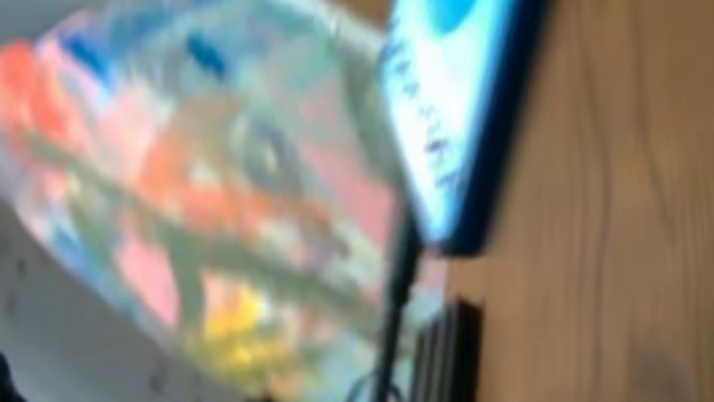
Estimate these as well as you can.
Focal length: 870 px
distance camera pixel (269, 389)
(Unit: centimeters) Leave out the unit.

151.3

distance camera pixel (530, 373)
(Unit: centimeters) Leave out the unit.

58.1

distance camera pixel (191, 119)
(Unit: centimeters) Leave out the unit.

112.8

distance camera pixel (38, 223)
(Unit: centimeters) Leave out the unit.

133.1

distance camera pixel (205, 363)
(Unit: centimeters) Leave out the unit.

150.0

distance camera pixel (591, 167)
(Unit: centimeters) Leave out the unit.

62.9

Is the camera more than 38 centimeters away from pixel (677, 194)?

yes

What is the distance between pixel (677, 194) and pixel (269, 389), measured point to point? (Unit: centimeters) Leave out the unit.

109.8

